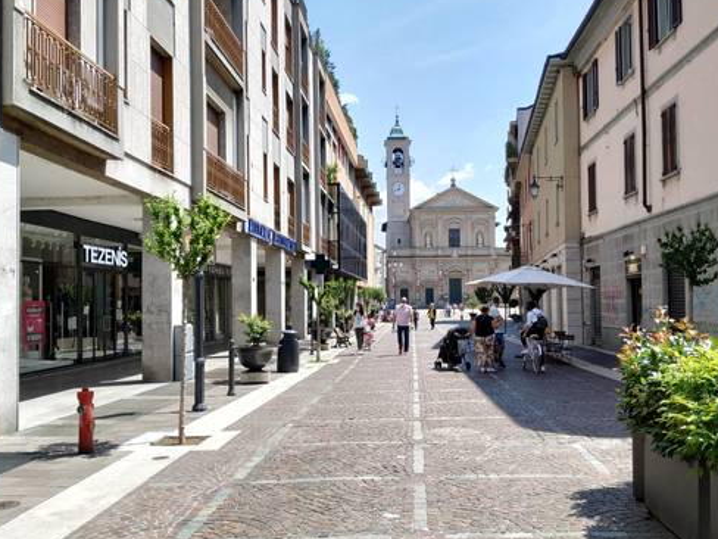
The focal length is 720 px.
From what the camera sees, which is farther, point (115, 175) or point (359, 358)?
point (359, 358)

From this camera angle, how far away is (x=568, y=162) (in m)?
27.4

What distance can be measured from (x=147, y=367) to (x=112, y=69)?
6366mm

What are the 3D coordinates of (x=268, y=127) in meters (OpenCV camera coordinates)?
(-3.18, -5.00, 25.36)

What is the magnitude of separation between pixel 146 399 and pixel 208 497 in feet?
22.5

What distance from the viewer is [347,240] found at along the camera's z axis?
1950 inches

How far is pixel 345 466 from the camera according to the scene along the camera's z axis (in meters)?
7.57

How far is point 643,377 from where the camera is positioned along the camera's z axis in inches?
228

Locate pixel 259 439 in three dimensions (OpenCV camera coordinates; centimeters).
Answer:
(-127, 218, 924)

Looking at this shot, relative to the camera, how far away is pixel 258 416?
11230 mm

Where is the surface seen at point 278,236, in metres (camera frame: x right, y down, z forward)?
(-2.91, -1.20, 26.16)

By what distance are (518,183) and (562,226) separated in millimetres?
24414

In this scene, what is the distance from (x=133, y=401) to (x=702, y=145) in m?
12.8

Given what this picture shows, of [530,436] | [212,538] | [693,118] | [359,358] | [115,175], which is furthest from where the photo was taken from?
[359,358]

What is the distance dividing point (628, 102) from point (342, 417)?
14.5 m

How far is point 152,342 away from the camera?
15.7m

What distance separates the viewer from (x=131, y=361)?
20.9 meters

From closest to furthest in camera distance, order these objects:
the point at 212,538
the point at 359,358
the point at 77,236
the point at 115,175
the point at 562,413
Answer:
1. the point at 212,538
2. the point at 562,413
3. the point at 115,175
4. the point at 77,236
5. the point at 359,358

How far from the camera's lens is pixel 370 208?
258ft

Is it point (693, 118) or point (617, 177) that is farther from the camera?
point (617, 177)

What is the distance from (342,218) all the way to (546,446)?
36.8 metres

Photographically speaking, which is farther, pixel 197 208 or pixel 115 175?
pixel 115 175

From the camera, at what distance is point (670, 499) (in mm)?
5173
